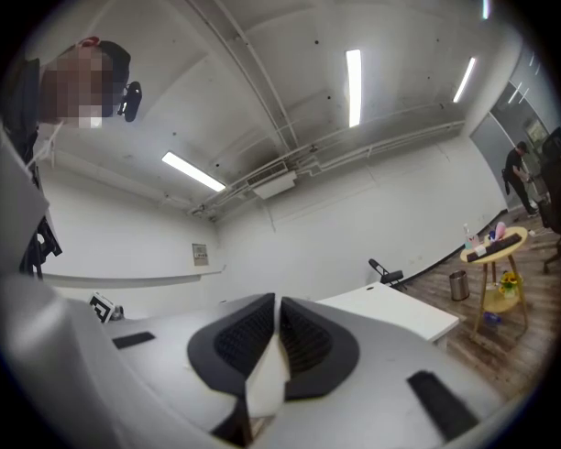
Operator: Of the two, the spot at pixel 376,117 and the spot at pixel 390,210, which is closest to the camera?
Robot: The spot at pixel 376,117, it seems.
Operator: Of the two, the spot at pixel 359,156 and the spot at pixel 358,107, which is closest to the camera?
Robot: The spot at pixel 358,107, it seems.
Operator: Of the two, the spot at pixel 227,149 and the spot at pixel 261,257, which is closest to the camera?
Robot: The spot at pixel 227,149, it seems.
